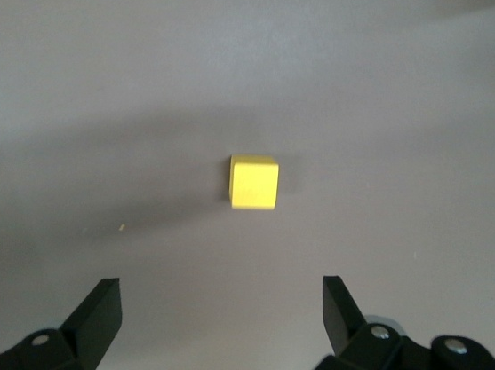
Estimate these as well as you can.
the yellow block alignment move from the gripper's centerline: Right: 1 inch, up: 0 inches.
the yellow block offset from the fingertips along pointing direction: 8 inches.
